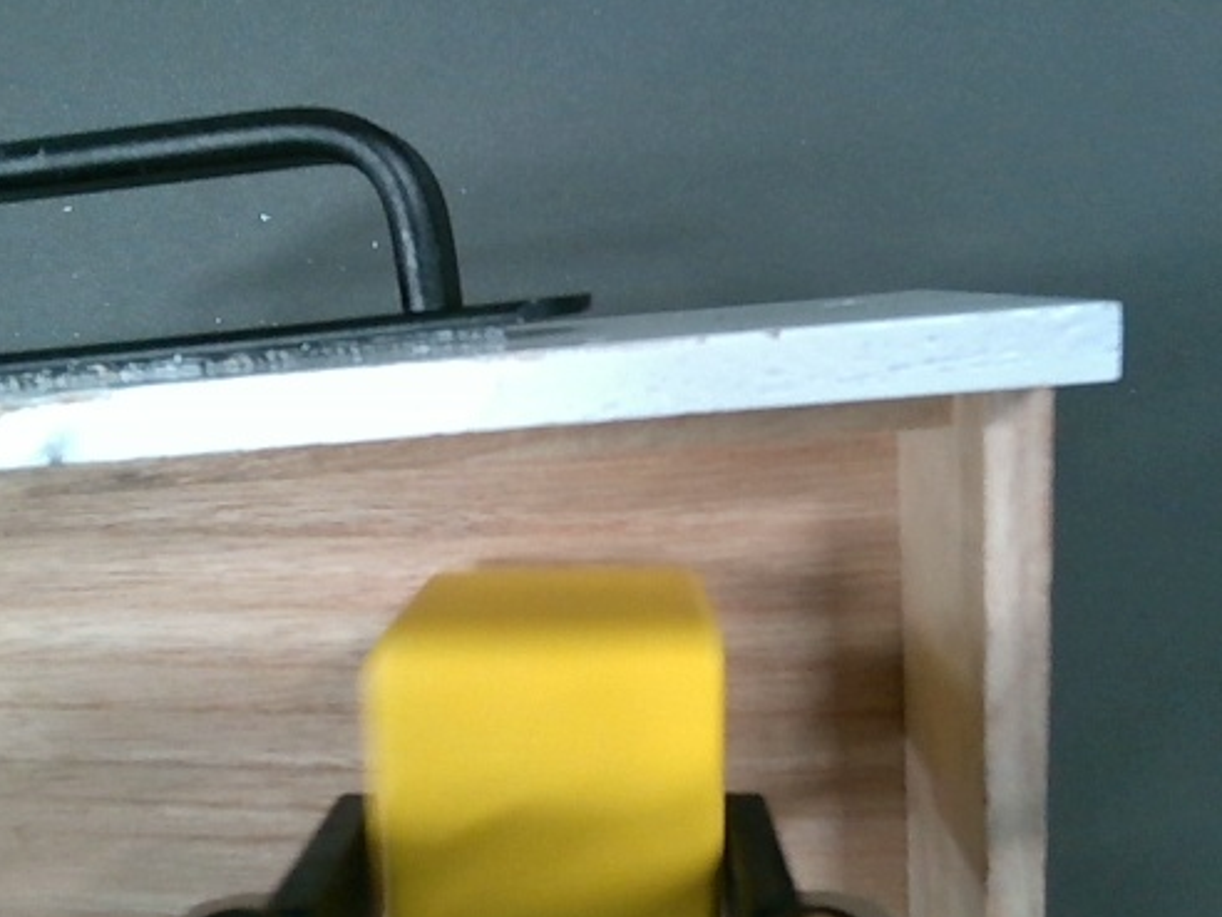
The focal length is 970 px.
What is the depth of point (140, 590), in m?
0.189
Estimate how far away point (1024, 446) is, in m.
0.128
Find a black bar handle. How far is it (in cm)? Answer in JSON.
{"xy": [264, 140], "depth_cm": 13.7}
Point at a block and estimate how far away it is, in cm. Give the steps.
Pixel: (545, 704)
Edges: (368, 755), (721, 755)
Apparent size = 721 - 368 = 353 px
Physical size ≈ 5.0 cm
Distance from the camera = focal length · physical size / apparent size = 970 · 5.0 / 353 = 13.7 cm
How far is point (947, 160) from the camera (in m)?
0.274
